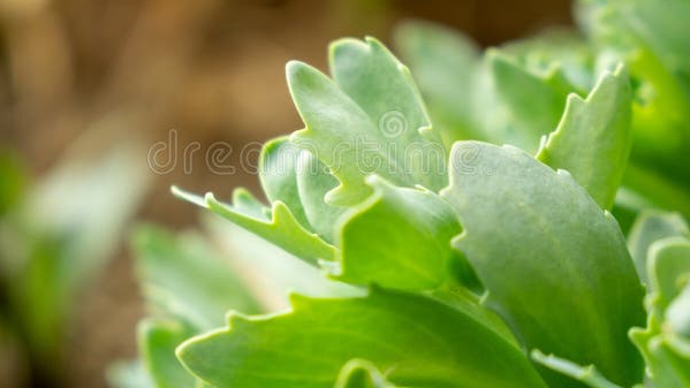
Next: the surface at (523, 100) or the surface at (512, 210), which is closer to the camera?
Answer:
surface at (512, 210)
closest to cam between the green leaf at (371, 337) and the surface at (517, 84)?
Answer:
green leaf at (371, 337)
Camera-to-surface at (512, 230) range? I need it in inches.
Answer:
8.6
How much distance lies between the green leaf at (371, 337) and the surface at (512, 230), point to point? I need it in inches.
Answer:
1.0
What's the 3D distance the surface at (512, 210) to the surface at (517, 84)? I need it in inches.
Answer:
2.6
